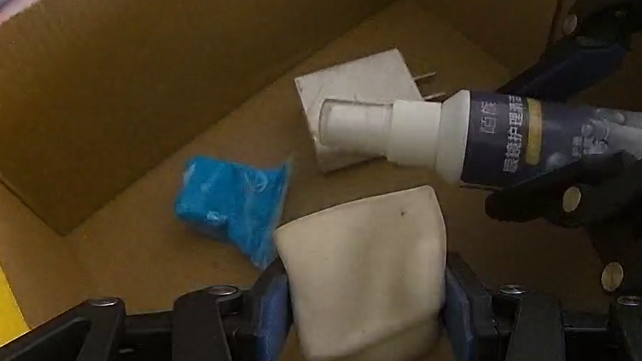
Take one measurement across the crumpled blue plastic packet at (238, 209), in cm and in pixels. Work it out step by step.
Actual span ≈ 4.5 cm
Edges: (175, 197), (280, 217)
Span in pixels = √((280 − 175)² + (217 − 197)²) = 107 px
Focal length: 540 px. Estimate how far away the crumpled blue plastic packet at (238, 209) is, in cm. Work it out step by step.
Depth = focal length × actual span / span in pixels = 540 × 4.5 / 107 = 22.7 cm
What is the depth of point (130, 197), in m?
0.241
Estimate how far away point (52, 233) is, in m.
0.212
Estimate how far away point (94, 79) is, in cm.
19.2
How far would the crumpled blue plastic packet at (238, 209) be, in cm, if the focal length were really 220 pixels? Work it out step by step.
Depth = focal length × actual span / span in pixels = 220 × 4.5 / 107 = 9.3 cm
